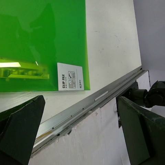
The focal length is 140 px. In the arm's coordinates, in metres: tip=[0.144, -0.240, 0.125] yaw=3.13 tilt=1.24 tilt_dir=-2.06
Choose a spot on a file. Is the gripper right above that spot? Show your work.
File: at (29, 44)
Where the gripper would land: (29, 98)
Offset right in the image ≈ -0.007 m
Offset up in the image ≈ 0.086 m
Image right, in the arm's axes = (cos(yaw), sin(yaw)) = (cos(3.13), sin(3.13)) = (-1.000, 0.012)
Image up, in the arm's axes = (-sin(yaw), cos(yaw)) = (-0.012, -1.000)
Move = offset right · image right + offset up · image up = -0.007 · (-1.000, 0.012) + 0.086 · (-0.012, -1.000) = (0.006, -0.086) m
Goal = tip + move = (0.144, -0.240) + (0.006, -0.086) = (0.150, -0.326) m
Distance to move = √(0.006² + (-0.086)²) = 0.086 m
Lined up (within 0.02 m)? 0.086 ≥ 0.02, so no
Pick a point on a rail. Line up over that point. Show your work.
Rail: at (88, 106)
Where the gripper would land: (29, 98)
Offset right in the image ≈ 0.166 m
Offset up in the image ≈ -0.020 m
Image right, in the arm's axes = (cos(yaw), sin(yaw)) = (cos(3.13), sin(3.13)) = (-1.000, 0.012)
Image up, in the arm's axes = (-sin(yaw), cos(yaw)) = (-0.012, -1.000)
Move = offset right · image right + offset up · image up = 0.166 · (-1.000, 0.012) + (-0.020) · (-0.012, -1.000) = (-0.166, 0.022) m
Goal = tip + move = (0.144, -0.240) + (-0.166, 0.022) = (-0.022, -0.218) m
Distance to move = √((-0.166)² + 0.022²) = 0.167 m
Lined up before the move (within 0.02 m)? 0.167 ≥ 0.02, so no
